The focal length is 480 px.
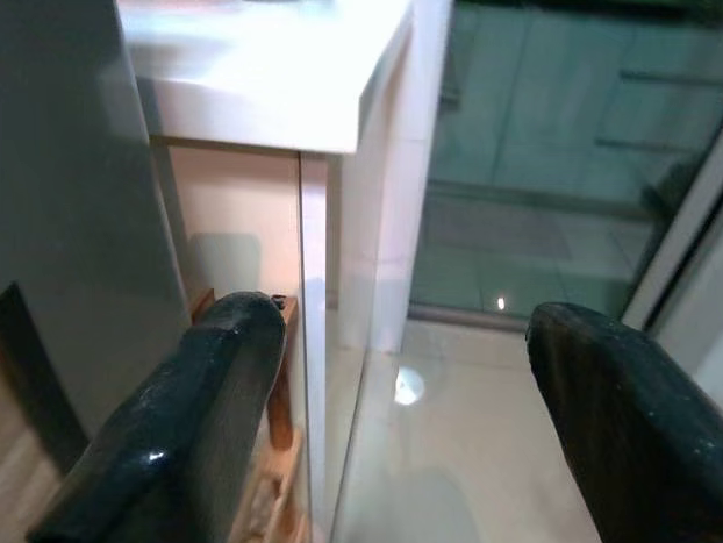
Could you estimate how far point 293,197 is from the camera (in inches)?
13.14

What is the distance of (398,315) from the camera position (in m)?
1.057

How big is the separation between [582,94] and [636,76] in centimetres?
9.6

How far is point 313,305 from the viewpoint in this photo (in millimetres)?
396

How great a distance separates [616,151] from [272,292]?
86.2 cm

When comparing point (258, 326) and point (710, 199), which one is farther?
point (710, 199)

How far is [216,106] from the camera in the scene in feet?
0.936

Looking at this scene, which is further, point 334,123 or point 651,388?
point 334,123

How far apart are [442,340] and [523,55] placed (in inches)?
25.64

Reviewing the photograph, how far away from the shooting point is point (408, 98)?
0.801 meters

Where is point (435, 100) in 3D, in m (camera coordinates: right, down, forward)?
(0.128, -0.296, 0.816)

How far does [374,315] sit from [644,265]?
2.104 feet

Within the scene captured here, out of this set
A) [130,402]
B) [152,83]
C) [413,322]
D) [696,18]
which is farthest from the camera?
[413,322]

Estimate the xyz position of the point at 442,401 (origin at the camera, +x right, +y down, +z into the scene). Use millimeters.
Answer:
(176, 283, 1026)

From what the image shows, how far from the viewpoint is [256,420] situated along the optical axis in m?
0.085

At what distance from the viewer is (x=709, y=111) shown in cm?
88.3

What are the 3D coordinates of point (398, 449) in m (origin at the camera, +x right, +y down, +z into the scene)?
(0.074, 0.355, 0.943)

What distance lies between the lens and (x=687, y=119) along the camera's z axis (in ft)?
2.947

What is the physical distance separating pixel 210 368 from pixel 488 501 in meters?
0.941

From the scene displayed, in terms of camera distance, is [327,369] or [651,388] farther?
[327,369]

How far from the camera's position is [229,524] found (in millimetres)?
74

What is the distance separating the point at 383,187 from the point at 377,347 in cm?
41.1

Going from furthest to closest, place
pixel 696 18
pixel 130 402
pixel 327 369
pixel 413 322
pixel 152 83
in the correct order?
1. pixel 413 322
2. pixel 696 18
3. pixel 327 369
4. pixel 152 83
5. pixel 130 402
